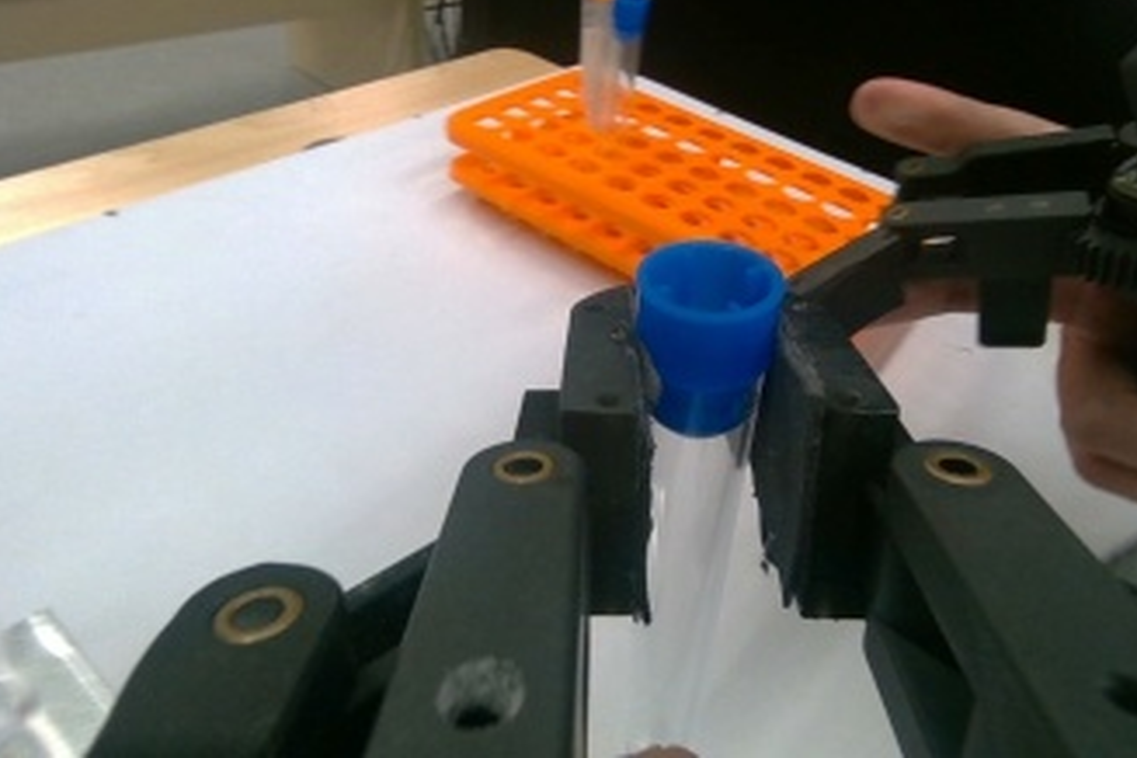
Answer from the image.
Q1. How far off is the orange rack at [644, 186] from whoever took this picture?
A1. Its depth is about 0.37 meters.

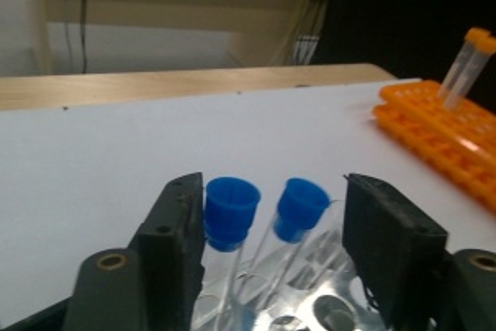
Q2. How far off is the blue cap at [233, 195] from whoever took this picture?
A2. Its depth is about 0.10 meters.

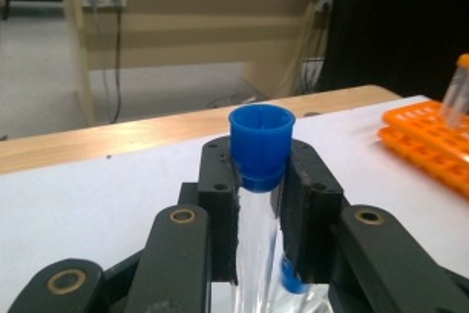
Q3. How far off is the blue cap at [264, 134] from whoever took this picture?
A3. Its depth is about 0.09 meters.

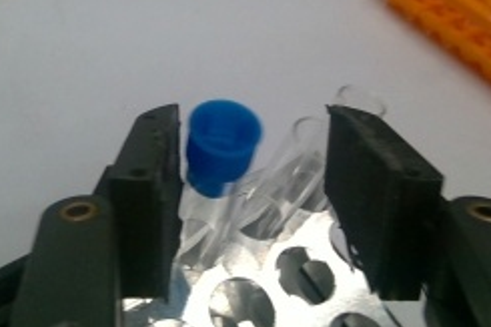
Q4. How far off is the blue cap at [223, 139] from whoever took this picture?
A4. Its depth is about 0.10 meters.

